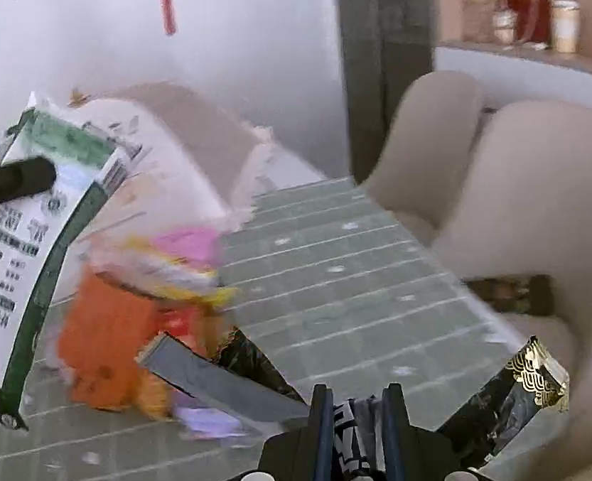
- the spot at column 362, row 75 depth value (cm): 198.7
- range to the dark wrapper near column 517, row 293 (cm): 91.0
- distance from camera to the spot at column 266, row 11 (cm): 199.0
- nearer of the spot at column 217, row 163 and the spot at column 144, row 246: spot at column 144, row 246
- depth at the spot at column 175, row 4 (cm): 184.3
